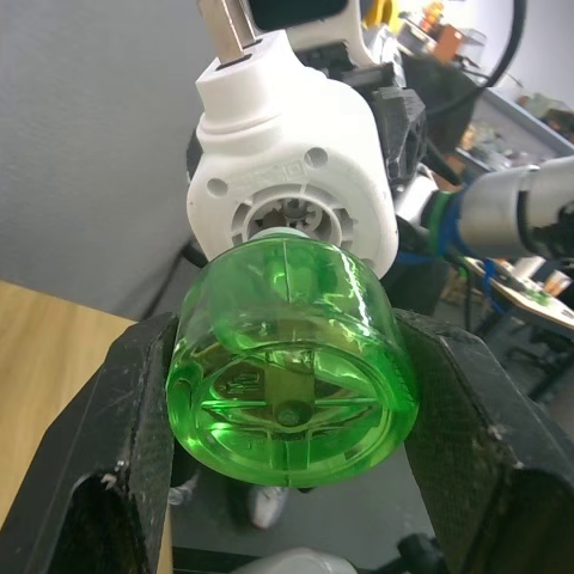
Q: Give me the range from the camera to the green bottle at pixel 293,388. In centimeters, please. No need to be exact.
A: 8 cm
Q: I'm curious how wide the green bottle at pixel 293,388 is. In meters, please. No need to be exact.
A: 0.04 m
